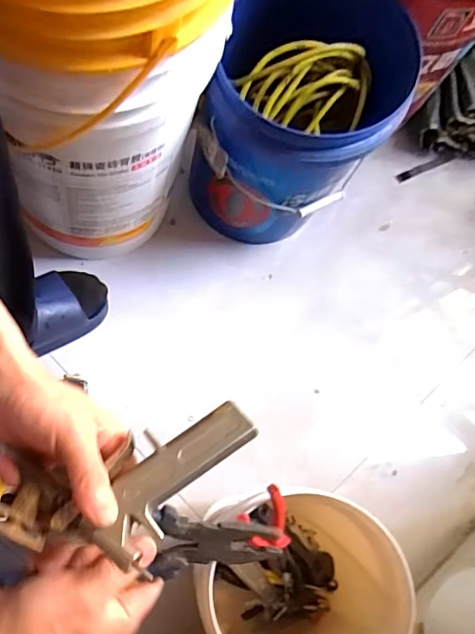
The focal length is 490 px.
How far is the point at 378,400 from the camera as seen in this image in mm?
865

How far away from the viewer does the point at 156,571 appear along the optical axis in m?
0.32

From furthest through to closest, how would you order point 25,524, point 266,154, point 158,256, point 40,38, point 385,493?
point 158,256 → point 385,493 → point 266,154 → point 40,38 → point 25,524

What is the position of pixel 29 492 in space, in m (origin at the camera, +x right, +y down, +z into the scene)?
(-0.140, 0.119, 0.289)

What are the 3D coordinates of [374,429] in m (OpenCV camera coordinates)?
(0.206, 0.196, 0.843)

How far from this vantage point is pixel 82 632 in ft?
0.87

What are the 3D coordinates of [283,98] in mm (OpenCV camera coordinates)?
(43, -278, 771)

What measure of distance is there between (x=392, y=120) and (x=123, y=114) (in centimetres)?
34.8

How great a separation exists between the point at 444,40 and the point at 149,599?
85.2cm

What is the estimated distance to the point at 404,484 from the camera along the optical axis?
80.7cm

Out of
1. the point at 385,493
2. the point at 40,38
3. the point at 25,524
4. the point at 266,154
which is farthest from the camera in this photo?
the point at 385,493

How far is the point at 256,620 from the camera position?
63.0 cm

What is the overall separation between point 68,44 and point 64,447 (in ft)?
1.20

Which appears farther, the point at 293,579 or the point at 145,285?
the point at 145,285

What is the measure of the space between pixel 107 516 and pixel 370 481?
0.62 meters

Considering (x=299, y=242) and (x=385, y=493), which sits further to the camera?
(x=299, y=242)

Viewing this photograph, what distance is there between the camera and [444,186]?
3.536 feet

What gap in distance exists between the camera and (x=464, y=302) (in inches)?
40.47

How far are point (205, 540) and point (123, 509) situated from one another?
0.250ft

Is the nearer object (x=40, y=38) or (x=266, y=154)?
(x=40, y=38)

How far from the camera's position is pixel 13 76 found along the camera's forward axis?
1.619 ft

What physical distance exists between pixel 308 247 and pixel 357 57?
0.899 feet

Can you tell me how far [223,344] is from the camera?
2.817 ft
